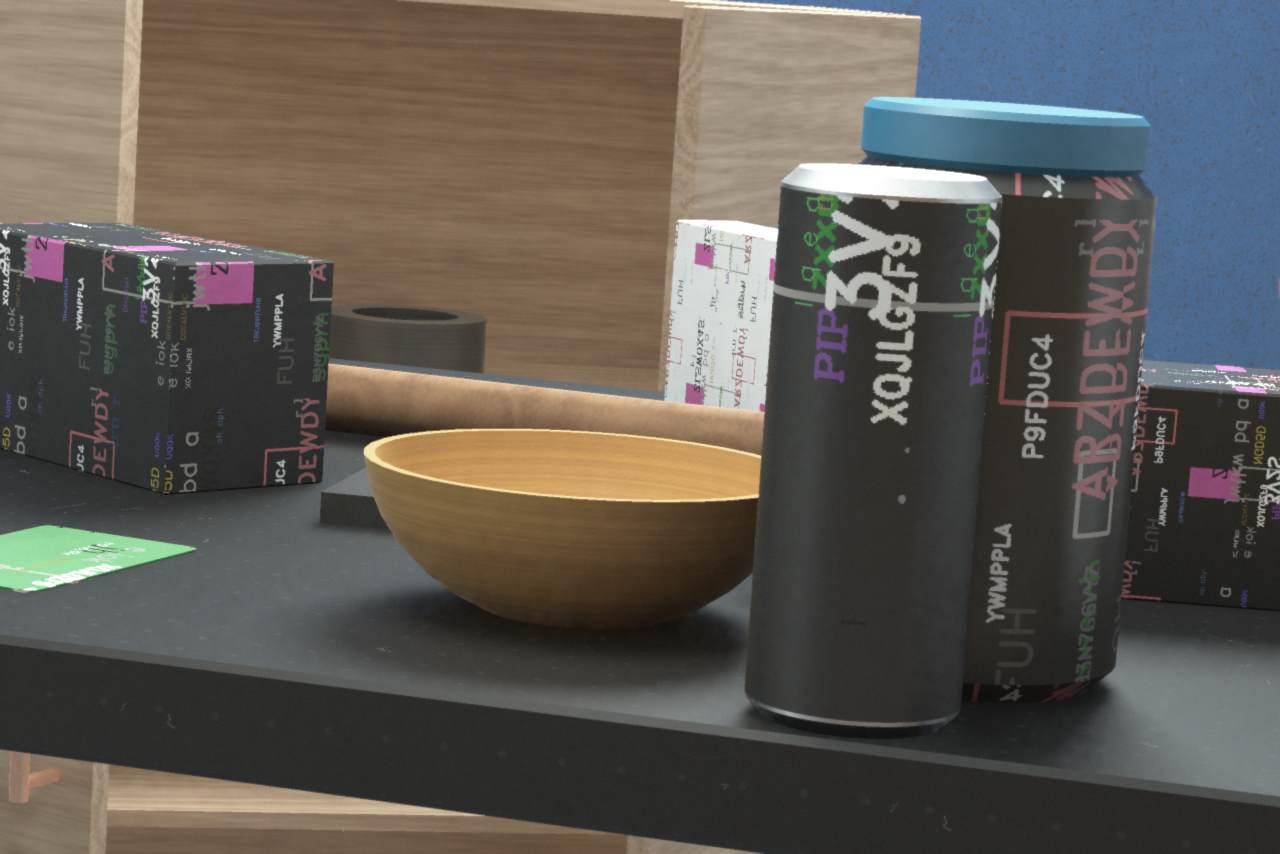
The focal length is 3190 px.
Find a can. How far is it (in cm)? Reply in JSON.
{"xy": [871, 449], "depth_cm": 74.7}
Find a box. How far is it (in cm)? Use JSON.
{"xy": [163, 356], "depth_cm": 103.0}
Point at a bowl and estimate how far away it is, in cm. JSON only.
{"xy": [570, 536], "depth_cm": 83.1}
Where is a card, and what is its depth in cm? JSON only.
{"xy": [72, 556], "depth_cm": 91.7}
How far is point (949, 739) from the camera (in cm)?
76.6
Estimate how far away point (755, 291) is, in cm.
122.4
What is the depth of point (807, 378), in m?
0.752
